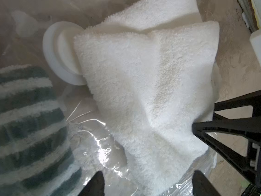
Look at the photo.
Operator: Could you check which is nearer to the camera, pixel (226, 65) or pixel (1, 36)?
Robot: Pixel (1, 36)
Operator: Camera-wise, pixel (75, 12) or pixel (256, 148), which is closer?
Robot: Pixel (256, 148)
Operator: Calculate the distance from the round valve cap near (57, 56) to pixel (1, 36).
Robot: 1.9 inches
Operator: What is the distance between the camera and the round valve cap near (57, 56)?
Robot: 5.3 inches
Operator: Find the distance between pixel (59, 14) and the camera.
Robot: 6.1 inches
